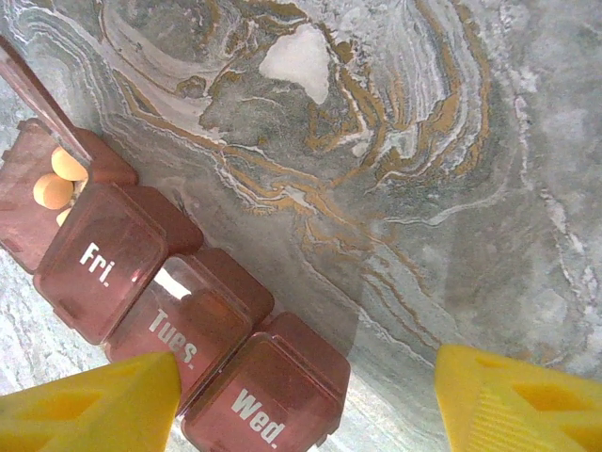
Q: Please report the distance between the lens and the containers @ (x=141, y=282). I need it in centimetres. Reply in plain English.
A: The depth of the containers @ (x=141, y=282) is 9.5 centimetres.
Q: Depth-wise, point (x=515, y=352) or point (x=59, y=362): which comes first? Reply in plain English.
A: From the camera's viewpoint, the closer of point (x=515, y=352) and point (x=59, y=362) is point (x=515, y=352).
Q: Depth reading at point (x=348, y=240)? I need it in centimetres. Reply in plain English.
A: Relative to the camera, point (x=348, y=240) sits at a depth of 10.3 centimetres.
